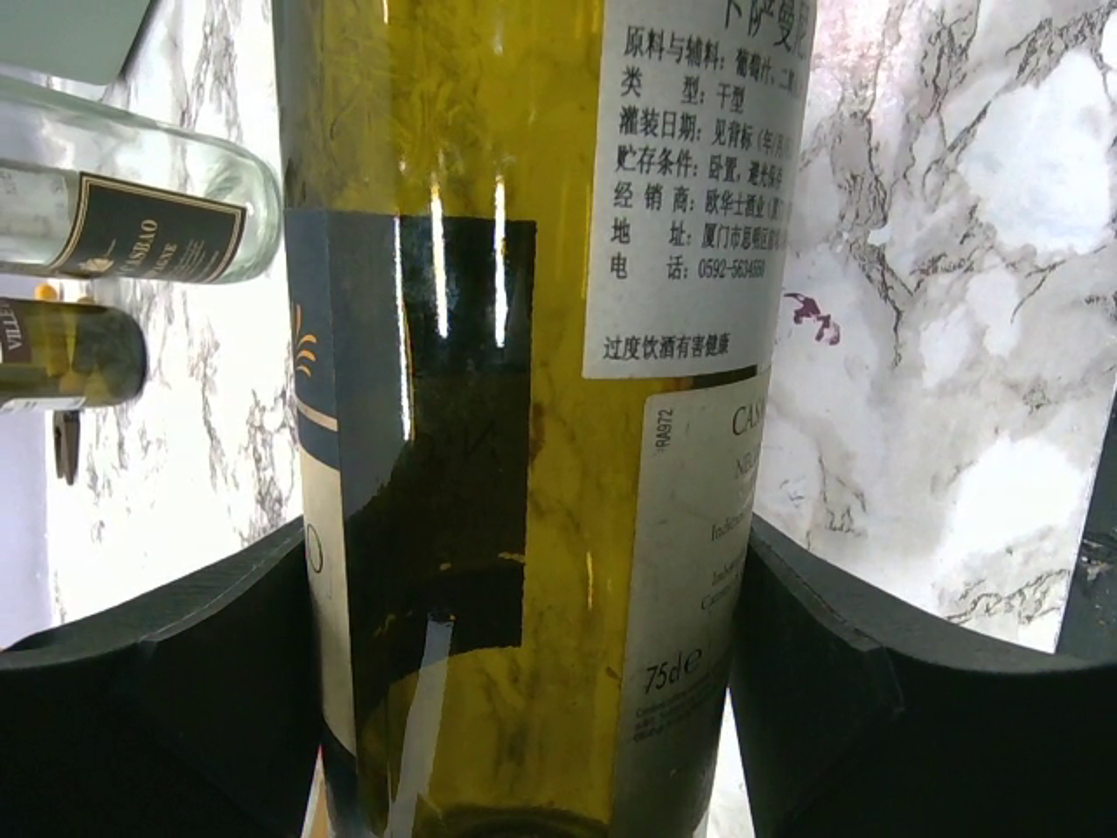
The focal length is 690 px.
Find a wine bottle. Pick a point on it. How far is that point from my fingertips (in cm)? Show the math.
Where the fingertips would meet: pixel (533, 514), depth ≈ 14.9 cm
Wine bottle: pixel (72, 357), depth ≈ 44.7 cm
Forward = object depth - fingertip depth = 44.7 - 14.9 = 29.8 cm
Right of the fingertips ≈ -31.8 cm
Down from the fingertips ≈ -6.5 cm
Distance = sqrt(forward^2 + right^2 + down^2) = sqrt(29.8^2 + (-31.8)^2 + (-6.5)^2) = 44.1 cm
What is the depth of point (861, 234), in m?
0.235
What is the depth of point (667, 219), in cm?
7.4
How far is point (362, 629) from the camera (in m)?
0.086
